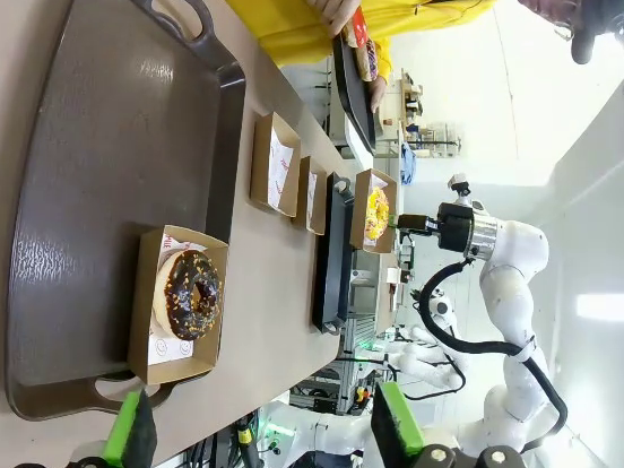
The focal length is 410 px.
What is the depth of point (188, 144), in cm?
43.8
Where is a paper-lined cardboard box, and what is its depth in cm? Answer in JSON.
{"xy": [369, 179], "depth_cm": 65.1}
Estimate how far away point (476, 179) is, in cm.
408.7
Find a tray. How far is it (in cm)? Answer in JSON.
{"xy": [135, 139], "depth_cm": 35.8}
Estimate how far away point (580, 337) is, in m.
2.806
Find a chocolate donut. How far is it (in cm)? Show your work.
Pixel: (185, 313)
Edge pixels: (183, 339), (190, 250)
Apparent span = sqrt((190 - 183)^2 + (339 - 250)^2) = 89 px
True span: about 8.9 cm
Distance from the camera = focal length * true span / apparent span = 410 * 8.9 / 89 = 41.0 cm
